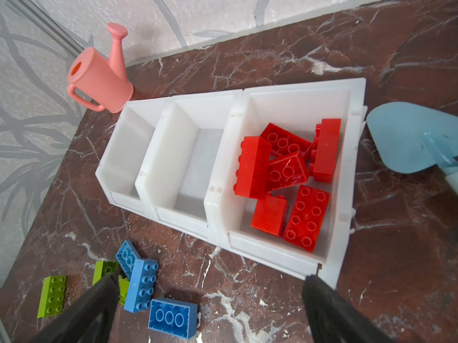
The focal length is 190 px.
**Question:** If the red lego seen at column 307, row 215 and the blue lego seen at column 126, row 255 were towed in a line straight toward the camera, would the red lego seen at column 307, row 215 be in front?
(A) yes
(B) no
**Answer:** A

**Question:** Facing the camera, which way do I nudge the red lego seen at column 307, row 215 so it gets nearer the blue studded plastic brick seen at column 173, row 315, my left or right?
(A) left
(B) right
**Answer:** B

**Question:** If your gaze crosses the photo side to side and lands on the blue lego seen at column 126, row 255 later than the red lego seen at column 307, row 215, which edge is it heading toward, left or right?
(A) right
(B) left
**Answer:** B

